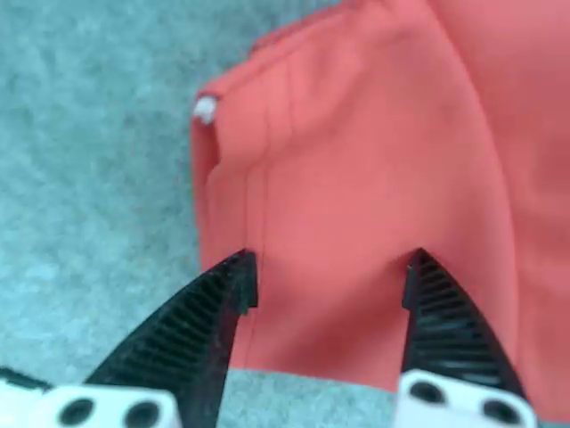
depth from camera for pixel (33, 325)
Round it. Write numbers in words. six inches
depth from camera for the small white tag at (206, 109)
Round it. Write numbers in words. four inches
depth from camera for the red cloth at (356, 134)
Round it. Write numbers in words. four inches
